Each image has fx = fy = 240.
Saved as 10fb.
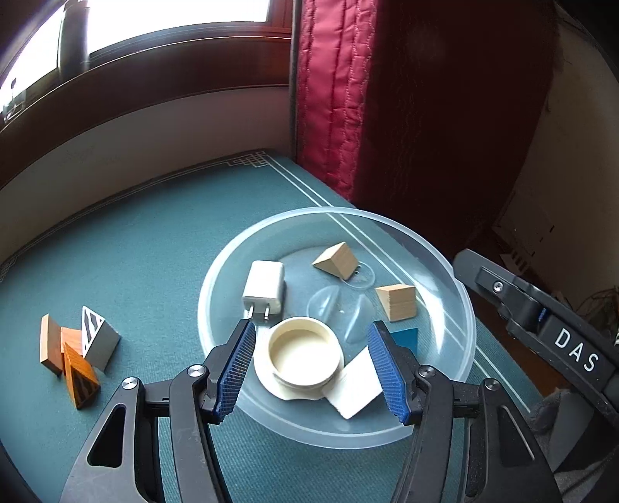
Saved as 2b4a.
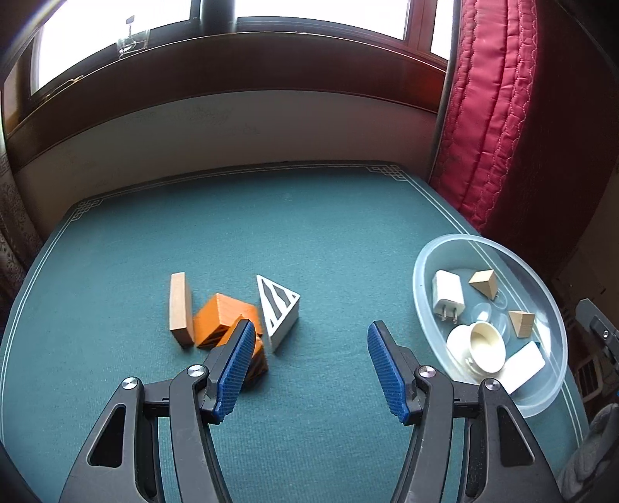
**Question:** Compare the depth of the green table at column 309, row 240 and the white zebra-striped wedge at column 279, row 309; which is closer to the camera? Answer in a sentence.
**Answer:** Comparing the green table at column 309, row 240 and the white zebra-striped wedge at column 279, row 309, the smaller distance from the camera belongs to the white zebra-striped wedge.

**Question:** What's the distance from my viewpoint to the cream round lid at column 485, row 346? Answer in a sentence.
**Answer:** In camera coordinates, the cream round lid at column 485, row 346 has a depth of 6.4 in.

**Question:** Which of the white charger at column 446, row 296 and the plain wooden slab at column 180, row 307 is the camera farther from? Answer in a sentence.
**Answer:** Ranking the white charger at column 446, row 296 and the plain wooden slab at column 180, row 307 by depth, the farther comes out as the white charger.

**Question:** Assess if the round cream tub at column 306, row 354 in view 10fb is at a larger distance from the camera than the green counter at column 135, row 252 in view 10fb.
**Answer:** No

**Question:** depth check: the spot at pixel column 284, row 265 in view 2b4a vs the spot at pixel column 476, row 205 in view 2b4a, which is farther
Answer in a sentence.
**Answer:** Of the spot at pixel column 284, row 265 in view 2b4a and the spot at pixel column 476, row 205 in view 2b4a, the more remote from the camera is the spot at pixel column 476, row 205 in view 2b4a.

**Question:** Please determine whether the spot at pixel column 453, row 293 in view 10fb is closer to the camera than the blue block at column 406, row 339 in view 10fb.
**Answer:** No

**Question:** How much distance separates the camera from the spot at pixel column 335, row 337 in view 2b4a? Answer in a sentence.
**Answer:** The spot at pixel column 335, row 337 in view 2b4a sits 7.5 in from the camera.

